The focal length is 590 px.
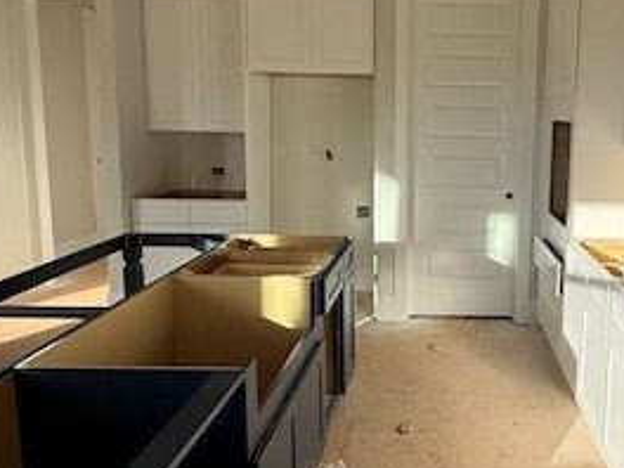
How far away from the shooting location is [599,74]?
2819 mm

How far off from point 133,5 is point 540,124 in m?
3.14

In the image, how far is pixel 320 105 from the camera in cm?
483

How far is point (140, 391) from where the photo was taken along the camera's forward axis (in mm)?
1763

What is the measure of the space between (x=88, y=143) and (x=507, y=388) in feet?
16.3

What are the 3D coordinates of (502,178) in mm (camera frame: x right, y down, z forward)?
(1332, -384, 3880)

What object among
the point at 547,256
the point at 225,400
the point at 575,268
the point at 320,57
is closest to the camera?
the point at 225,400

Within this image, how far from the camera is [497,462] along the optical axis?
8.39 feet

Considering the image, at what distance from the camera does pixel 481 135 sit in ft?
12.7

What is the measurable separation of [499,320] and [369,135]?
5.94ft

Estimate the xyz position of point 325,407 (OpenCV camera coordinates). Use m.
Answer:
(0.10, 0.76, 2.72)

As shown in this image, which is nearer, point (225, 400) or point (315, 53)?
point (225, 400)

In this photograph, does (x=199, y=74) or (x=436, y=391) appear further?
(x=199, y=74)

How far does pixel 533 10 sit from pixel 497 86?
54 cm

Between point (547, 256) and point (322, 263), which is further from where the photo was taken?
point (547, 256)

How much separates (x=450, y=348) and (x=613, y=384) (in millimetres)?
1604

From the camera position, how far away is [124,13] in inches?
184

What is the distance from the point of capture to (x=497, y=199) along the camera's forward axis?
3.92m

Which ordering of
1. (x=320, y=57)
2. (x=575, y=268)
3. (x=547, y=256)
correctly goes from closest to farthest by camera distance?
1. (x=575, y=268)
2. (x=547, y=256)
3. (x=320, y=57)

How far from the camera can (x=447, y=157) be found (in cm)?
394

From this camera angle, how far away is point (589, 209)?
2923 millimetres

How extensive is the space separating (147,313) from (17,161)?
3594 millimetres

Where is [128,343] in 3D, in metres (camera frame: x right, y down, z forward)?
(-0.61, 0.39, 2.41)
